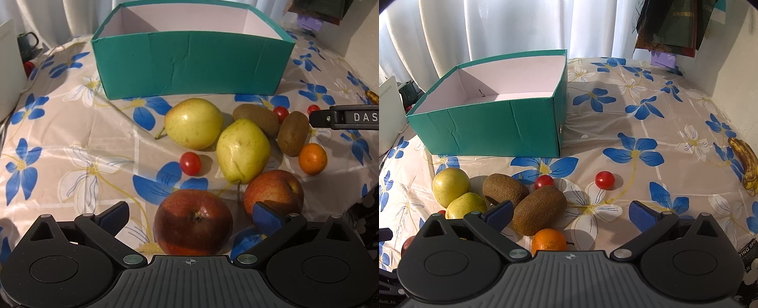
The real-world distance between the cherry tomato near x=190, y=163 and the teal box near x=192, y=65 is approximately 14.0 centimeters.
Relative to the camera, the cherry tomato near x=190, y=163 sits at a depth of 21.2 centimeters.
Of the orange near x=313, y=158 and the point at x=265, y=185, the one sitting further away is the orange near x=313, y=158.
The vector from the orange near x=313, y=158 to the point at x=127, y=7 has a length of 44.3 centimeters.
